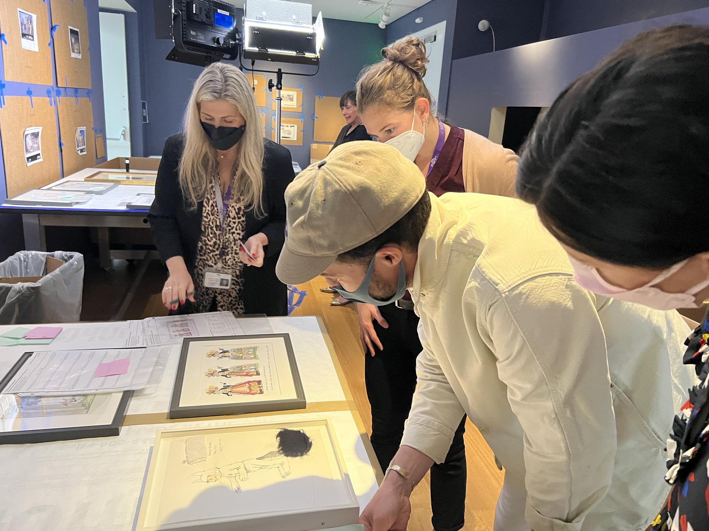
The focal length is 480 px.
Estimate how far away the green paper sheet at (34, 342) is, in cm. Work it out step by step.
Opposite edges: (19, 341), (52, 341)
True size ≈ 9.1 cm
Size in pixels = 52 - 19 = 33 px
Distance from the camera = focal length × true size / size in pixels = 480 × 9.1 / 33 = 132.4 cm
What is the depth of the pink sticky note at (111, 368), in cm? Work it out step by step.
Opposite edges: (94, 372), (129, 365)
True size ≈ 8.9 cm
Size in pixels = √((129 - 94)² + (372 - 365)²) = 36 px
Distance from the camera = focal length × true size / size in pixels = 480 × 8.9 / 36 = 118.7 cm
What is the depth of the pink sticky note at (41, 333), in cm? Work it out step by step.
Opposite edges: (26, 333), (60, 332)
True size ≈ 9.8 cm
Size in pixels = √((60 - 26)² + (333 - 332)²) = 34 px
Distance from the camera = focal length × true size / size in pixels = 480 × 9.8 / 34 = 138.4 cm
